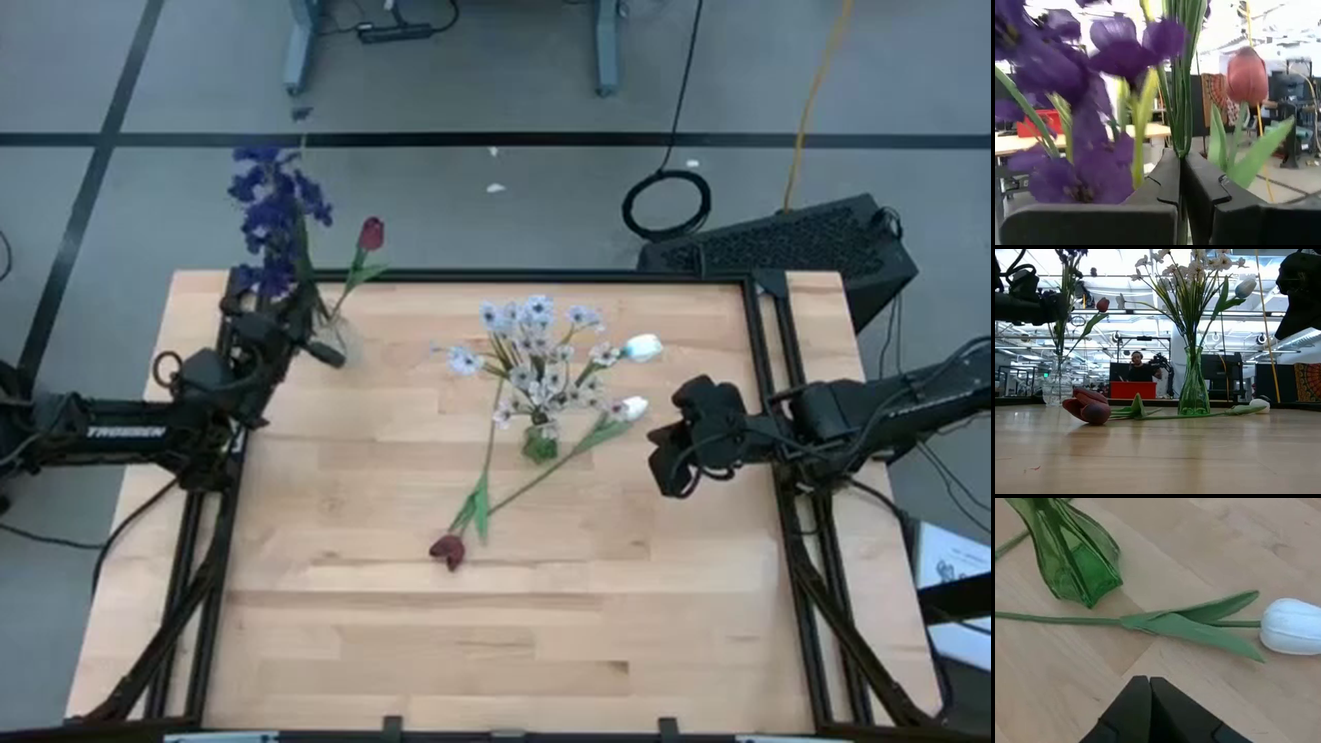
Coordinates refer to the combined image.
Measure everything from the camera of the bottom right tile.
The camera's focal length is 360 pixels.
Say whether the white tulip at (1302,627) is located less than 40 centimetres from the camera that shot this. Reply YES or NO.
YES

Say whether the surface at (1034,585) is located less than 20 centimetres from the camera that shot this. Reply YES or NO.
NO

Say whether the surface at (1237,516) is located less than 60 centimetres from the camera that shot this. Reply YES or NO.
YES

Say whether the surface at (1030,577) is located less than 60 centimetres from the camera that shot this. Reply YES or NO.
YES

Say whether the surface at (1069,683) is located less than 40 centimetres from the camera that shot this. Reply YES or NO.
YES

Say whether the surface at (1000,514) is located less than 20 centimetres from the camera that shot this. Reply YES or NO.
NO

